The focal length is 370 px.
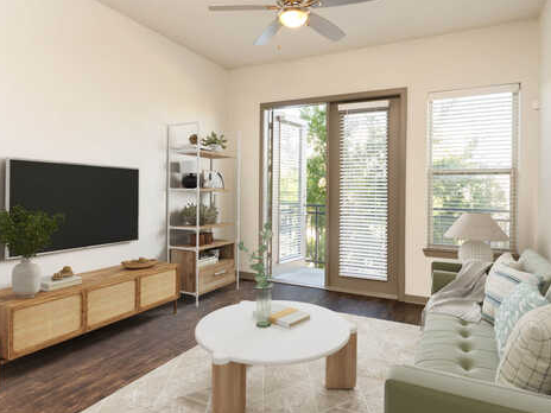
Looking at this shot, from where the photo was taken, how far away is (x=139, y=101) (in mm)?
3791

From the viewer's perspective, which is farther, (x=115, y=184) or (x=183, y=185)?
(x=183, y=185)

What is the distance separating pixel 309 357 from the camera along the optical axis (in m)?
1.81

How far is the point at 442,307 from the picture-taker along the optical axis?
98.3 inches

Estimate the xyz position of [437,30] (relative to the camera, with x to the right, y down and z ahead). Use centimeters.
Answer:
(168, -183, 373)

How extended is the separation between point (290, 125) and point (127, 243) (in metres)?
2.78

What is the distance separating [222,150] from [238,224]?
3.27 feet

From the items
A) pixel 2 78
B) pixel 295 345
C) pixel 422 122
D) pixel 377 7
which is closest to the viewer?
pixel 295 345

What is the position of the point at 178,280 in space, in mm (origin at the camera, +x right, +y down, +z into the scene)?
(-962, 738, 3759)

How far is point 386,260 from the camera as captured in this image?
4.32 metres

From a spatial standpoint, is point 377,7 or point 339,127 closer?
point 377,7

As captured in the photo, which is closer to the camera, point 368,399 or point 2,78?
point 368,399

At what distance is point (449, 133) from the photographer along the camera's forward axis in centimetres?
384

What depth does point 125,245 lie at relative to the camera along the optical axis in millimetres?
3685

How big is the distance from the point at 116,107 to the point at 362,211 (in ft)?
9.46

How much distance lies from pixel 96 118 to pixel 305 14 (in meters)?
2.05

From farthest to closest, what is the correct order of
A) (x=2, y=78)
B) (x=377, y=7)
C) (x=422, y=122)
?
1. (x=422, y=122)
2. (x=377, y=7)
3. (x=2, y=78)

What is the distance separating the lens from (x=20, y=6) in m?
2.77

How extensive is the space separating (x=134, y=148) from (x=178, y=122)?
73 centimetres

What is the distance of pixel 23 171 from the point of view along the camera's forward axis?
276cm

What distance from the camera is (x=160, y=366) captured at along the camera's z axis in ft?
8.53

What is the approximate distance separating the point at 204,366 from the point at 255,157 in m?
3.00

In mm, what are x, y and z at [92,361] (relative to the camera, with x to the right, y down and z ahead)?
(-1288, 1088, 2687)
